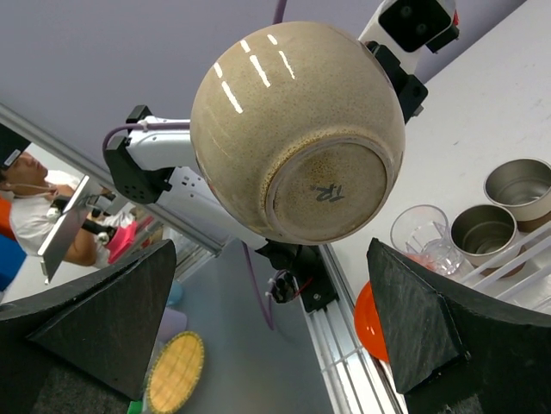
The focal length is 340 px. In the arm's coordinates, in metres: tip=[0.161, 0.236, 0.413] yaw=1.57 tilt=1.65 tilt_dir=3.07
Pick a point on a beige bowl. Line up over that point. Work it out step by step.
Beige bowl: at (297, 118)
Where the gripper would land: below the image
Offset right in the image ≈ 0.041 m
Offset up in the image ≈ 0.023 m
Image right, in the arm's axes = (cos(yaw), sin(yaw)) = (cos(1.57), sin(1.57)) = (0.001, 1.000)
Image up, in the arm's axes = (-sin(yaw), cos(yaw)) = (-1.000, 0.001)
Move = offset right × image right + offset up × image up = 0.041 × (0.001, 1.000) + 0.023 × (-1.000, 0.001) = (-0.023, 0.041) m
Goal = tip + move = (0.161, 0.236) + (-0.023, 0.041) = (0.138, 0.277) m
Length of the move = √((-0.023)² + 0.041²) = 0.047 m
Lined up before moving (within 0.02 m)? 0.047 ≥ 0.02, so no
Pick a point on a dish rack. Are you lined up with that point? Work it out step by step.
Dish rack: at (527, 289)
Where the gripper would land: below the image
Offset right in the image ≈ 0.079 m
Offset up in the image ≈ 0.144 m
Image right, in the arm's axes = (cos(yaw), sin(yaw)) = (cos(1.57), sin(1.57)) = (0.001, 1.000)
Image up, in the arm's axes = (-sin(yaw), cos(yaw)) = (-1.000, 0.001)
Move = offset right × image right + offset up × image up = 0.079 × (0.001, 1.000) + 0.144 × (-1.000, 0.001) = (-0.144, 0.079) m
Goal = tip + move = (0.161, 0.236) + (-0.144, 0.079) = (0.017, 0.315) m
Length of the move = √((-0.144)² + 0.079²) = 0.164 m
Lined up (within 0.02 m)? 0.164 ≥ 0.02, so no
